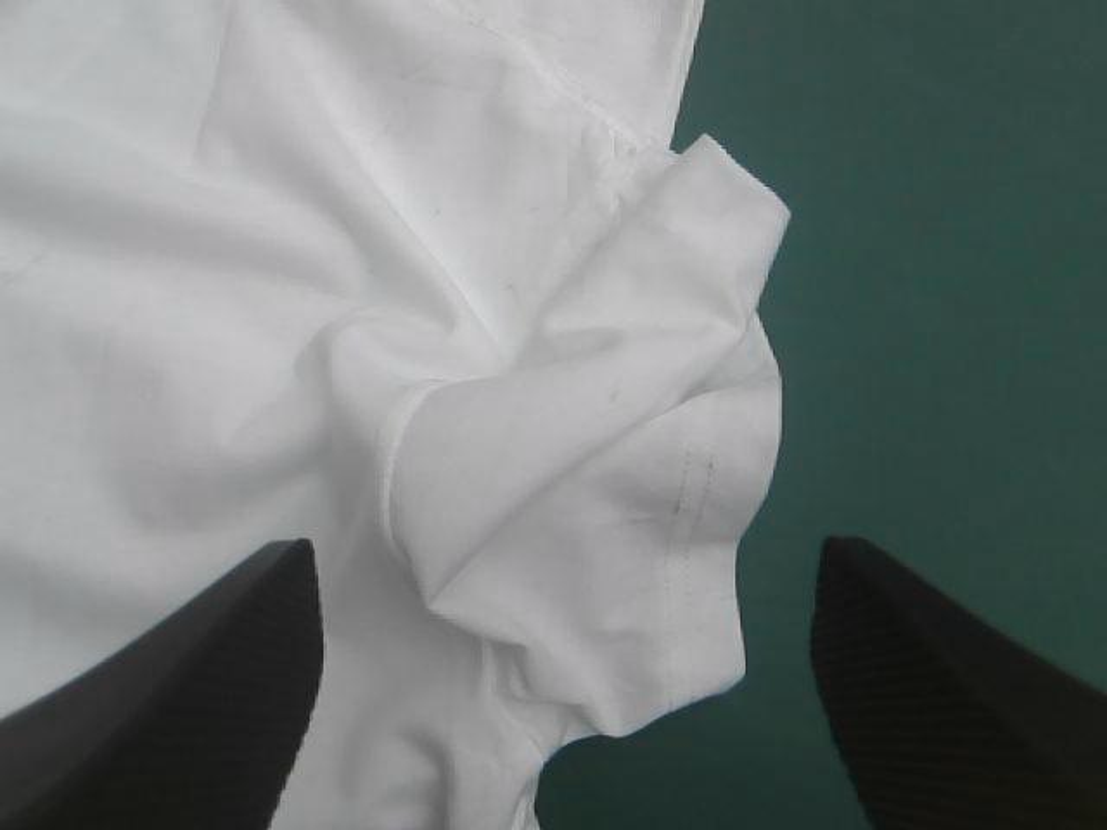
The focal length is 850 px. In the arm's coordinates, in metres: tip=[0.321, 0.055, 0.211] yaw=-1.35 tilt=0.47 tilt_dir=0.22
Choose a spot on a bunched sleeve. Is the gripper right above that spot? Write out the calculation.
Bunched sleeve: pixel (606, 502)
Spot straight below the gripper: (553, 538)
Error right in the image ≈ 0.014 m
Error up in the image ≈ 0.010 m
Image right, in the arm's axes = (cos(yaw), sin(yaw)) = (cos(-1.35), sin(-1.35)) = (0.219, -0.976)
Image up, in the arm's axes = (-sin(yaw), cos(yaw)) = (0.976, 0.219)
Move = error right · image right + error up · image up = 0.014 · (0.219, -0.976) + 0.010 · (0.976, 0.219) = (0.013, -0.011) m
New position = tip + move = (0.321, 0.055) + (0.013, -0.011) = (0.334, 0.044) m
Length of the move = √(0.013² + (-0.011)²) = 0.017 m
Lined up (within 0.02 m)? 0.017 < 0.02, so yes
